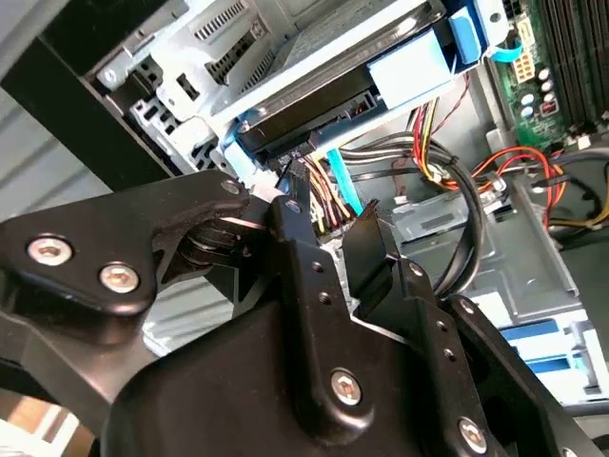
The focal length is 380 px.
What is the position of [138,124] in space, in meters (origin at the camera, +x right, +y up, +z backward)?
(-0.071, 0.044, -0.161)

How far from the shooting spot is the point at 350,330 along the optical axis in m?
0.076

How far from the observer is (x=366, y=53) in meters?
0.146

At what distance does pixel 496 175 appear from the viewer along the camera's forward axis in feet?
0.973

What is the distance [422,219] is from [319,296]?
249 millimetres

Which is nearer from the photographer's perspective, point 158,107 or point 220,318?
point 158,107

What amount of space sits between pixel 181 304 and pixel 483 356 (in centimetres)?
49.7

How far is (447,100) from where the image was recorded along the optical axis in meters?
0.300

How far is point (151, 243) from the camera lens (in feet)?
0.256

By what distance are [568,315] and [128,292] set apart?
0.237 m

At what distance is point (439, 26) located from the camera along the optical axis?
5.27 inches

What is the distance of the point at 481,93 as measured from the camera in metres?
0.292

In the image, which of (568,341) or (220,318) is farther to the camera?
(220,318)

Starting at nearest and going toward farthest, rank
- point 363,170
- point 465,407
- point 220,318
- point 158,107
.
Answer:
point 465,407 → point 158,107 → point 363,170 → point 220,318

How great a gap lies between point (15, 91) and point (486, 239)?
0.292m

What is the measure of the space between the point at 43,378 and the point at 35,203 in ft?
1.558

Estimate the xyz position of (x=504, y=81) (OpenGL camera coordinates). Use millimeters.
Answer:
(149, 107, -274)

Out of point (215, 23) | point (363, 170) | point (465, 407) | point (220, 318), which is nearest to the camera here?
point (465, 407)

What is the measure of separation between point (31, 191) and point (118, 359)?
1.552 feet

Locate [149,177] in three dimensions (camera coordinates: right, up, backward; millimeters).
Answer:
(-71, 23, -173)

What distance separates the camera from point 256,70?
23.4 centimetres

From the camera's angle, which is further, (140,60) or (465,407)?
(140,60)

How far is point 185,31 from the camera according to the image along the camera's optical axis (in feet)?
0.595
